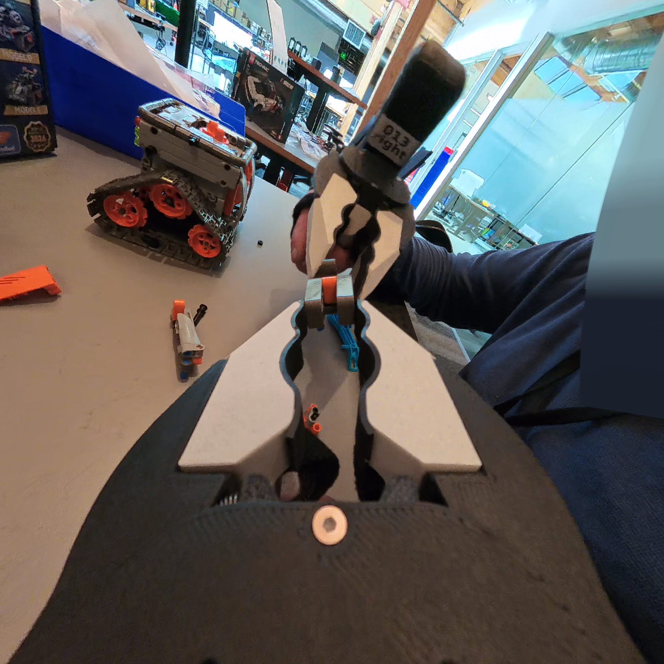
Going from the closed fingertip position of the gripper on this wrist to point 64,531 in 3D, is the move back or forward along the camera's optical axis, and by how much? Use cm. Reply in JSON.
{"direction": "back", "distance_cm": 1.8}

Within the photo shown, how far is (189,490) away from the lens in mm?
58

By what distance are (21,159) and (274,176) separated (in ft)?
4.824

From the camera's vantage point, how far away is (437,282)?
0.459 meters

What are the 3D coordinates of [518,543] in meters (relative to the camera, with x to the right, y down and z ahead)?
(0.034, 0.038, 0.050)

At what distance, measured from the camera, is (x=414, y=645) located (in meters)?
0.037

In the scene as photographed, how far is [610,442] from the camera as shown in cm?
22.6

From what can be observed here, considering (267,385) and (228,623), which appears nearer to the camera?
(228,623)

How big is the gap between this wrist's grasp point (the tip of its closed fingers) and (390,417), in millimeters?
88

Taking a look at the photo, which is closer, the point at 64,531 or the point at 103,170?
the point at 64,531

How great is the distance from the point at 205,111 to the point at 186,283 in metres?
0.302

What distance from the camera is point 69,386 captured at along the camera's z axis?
0.574ft

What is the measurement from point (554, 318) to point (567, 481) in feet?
0.597

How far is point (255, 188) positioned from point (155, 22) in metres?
3.175

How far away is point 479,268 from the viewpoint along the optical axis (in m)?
0.437

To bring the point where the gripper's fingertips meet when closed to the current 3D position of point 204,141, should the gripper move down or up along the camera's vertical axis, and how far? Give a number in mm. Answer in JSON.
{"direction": "up", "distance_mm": 163}

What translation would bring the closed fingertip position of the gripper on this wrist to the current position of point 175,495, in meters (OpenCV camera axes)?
(-0.032, 0.049, -0.095)

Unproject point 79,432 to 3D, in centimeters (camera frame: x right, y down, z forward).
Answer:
(-14.7, 5.8, 16.2)

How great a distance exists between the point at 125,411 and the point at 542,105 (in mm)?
4972

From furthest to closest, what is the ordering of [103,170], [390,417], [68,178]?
[103,170]
[68,178]
[390,417]

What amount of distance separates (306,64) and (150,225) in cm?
249.9

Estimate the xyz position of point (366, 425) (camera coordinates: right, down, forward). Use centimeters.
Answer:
(0.9, 2.4, 7.1)

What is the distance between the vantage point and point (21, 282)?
194mm

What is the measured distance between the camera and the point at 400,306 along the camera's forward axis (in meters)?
0.456

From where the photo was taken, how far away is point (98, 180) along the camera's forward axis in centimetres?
33.4

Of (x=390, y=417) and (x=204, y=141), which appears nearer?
(x=390, y=417)

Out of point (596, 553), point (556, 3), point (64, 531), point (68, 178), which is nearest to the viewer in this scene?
point (64, 531)
